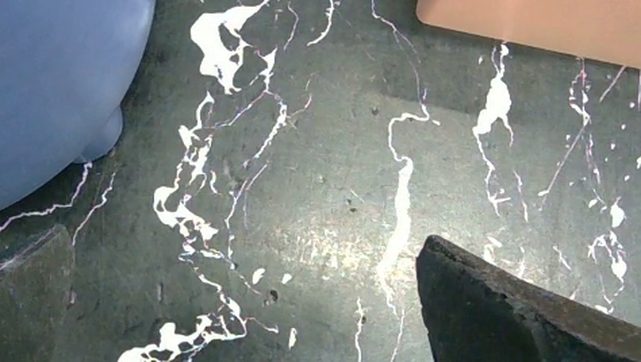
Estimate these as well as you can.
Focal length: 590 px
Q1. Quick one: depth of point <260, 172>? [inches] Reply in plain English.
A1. The depth of point <260, 172> is 9.9 in.

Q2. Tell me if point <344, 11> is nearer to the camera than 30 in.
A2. yes

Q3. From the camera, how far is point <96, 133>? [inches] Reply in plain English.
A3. The distance from the camera to point <96, 133> is 8.1 in.

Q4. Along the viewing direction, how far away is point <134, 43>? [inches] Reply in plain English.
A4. From the lens, point <134, 43> is about 7.7 in away.

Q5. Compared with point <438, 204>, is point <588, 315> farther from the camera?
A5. no

